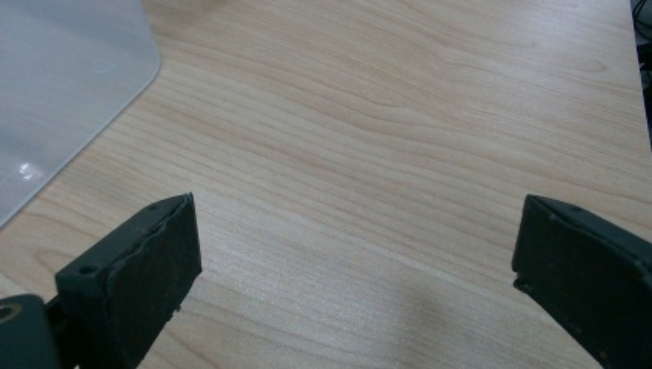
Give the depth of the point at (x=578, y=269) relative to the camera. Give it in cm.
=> 7 centimeters
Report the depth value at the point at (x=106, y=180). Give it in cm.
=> 13 centimeters
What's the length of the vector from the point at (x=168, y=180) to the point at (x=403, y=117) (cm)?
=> 11 centimeters
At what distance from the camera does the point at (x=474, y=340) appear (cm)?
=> 12 centimeters
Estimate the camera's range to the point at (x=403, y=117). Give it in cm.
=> 16 centimeters
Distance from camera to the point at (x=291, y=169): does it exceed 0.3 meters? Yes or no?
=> No
